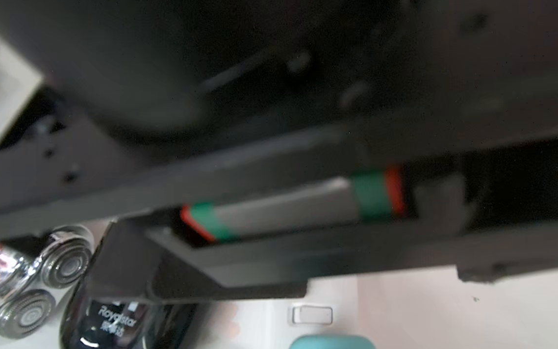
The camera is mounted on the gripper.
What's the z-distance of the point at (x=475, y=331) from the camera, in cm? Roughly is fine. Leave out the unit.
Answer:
14
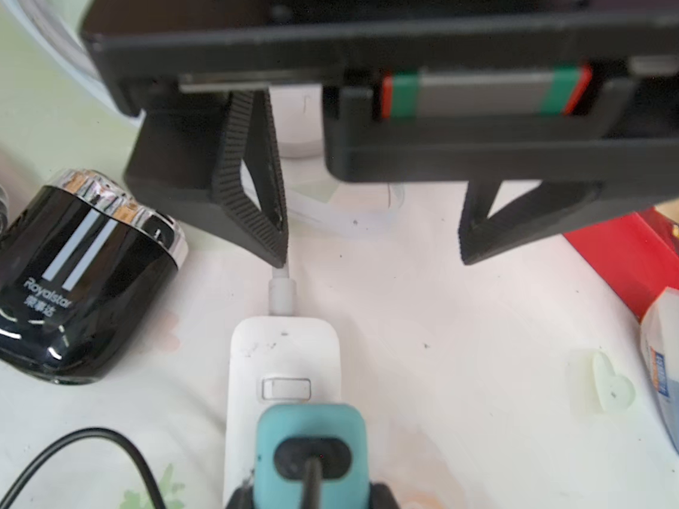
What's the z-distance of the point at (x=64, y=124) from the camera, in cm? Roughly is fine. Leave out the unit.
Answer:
18
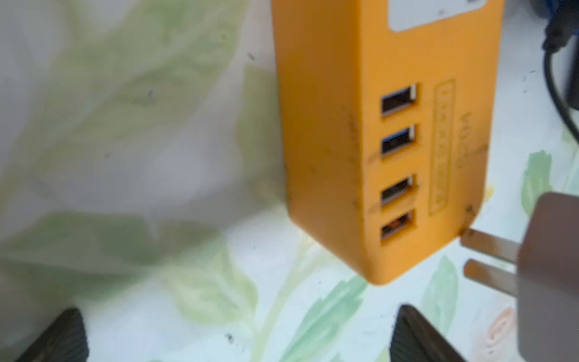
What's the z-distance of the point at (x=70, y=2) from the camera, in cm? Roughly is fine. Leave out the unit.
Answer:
7
